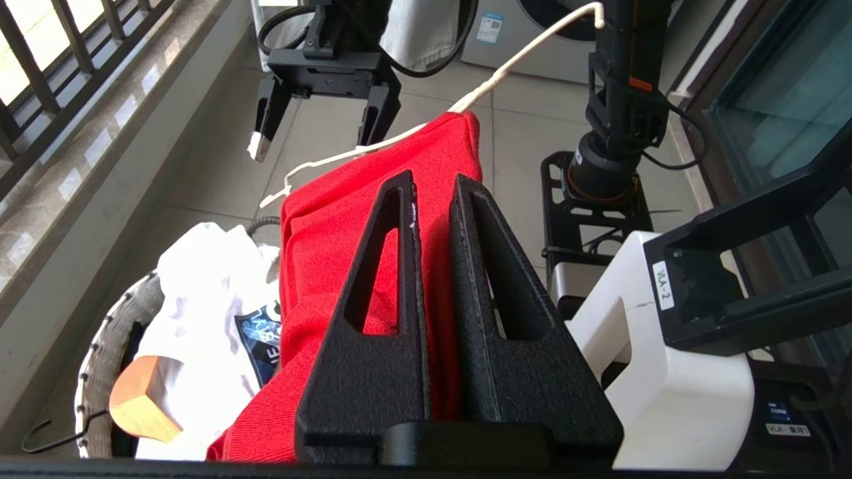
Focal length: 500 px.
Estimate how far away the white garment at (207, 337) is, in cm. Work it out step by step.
Physical size ≈ 31.8 cm
Endpoints: (207, 223), (207, 446)
Size in the image = 446 - 223 = 223 px
Depth = focal length × physical size / size in the image = 500 × 31.8 / 223 = 71.3 cm
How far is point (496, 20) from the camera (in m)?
1.557
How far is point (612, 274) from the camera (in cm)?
45.8
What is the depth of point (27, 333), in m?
0.846
